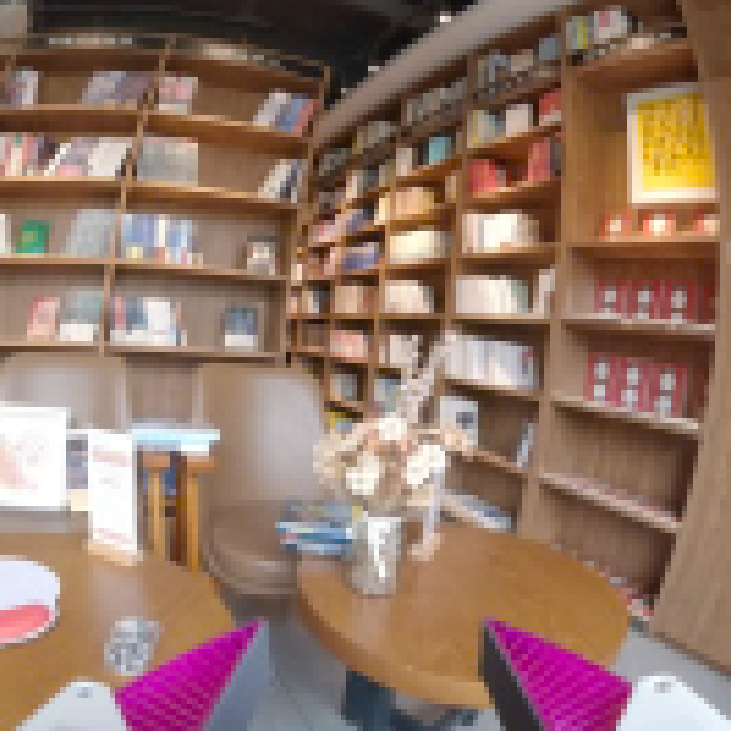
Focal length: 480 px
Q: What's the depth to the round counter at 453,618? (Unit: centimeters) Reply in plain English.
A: From where the picture was taken, the round counter at 453,618 is about 64.8 centimeters away.
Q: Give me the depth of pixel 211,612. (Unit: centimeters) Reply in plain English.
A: From the viewpoint of this photo, pixel 211,612 is 58.1 centimeters away.
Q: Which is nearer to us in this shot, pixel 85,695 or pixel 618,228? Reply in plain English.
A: For pixel 85,695 versus pixel 618,228, closer to the camera is pixel 85,695.
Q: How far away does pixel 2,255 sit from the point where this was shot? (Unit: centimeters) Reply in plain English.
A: The distance from the camera to pixel 2,255 is 169.0 centimeters.
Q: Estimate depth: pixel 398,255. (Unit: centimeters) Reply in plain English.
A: From the viewpoint of this photo, pixel 398,255 is 343.2 centimeters away.
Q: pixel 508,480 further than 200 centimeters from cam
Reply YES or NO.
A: YES
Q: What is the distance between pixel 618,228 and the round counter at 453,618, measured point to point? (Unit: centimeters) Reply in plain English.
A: Pixel 618,228 and the round counter at 453,618 are 215.8 centimeters apart.
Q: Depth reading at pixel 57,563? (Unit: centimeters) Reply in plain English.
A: The camera sees pixel 57,563 at a depth of 61.2 centimeters.
